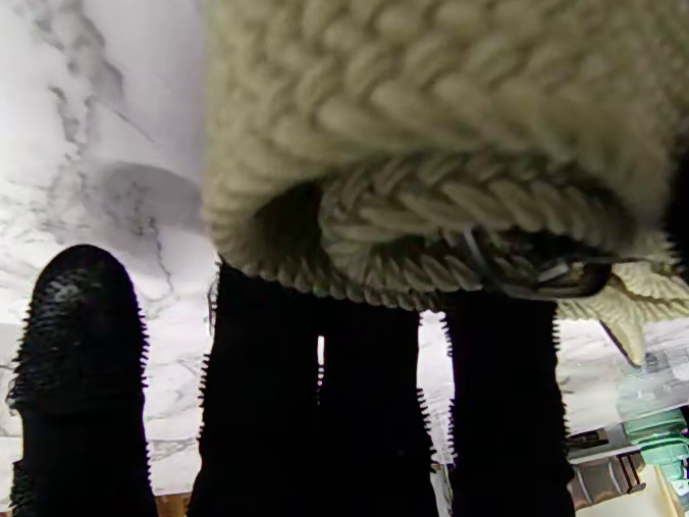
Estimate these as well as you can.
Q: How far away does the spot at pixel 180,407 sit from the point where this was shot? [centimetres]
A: about 26.4 centimetres
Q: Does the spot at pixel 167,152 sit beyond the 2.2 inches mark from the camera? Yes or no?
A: yes
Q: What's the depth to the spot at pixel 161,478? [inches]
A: about 18.1 inches
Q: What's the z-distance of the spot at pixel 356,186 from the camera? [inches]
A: about 2.6 inches
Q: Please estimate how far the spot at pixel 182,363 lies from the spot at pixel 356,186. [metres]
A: about 0.164 metres
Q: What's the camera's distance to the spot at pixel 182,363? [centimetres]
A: about 21.0 centimetres
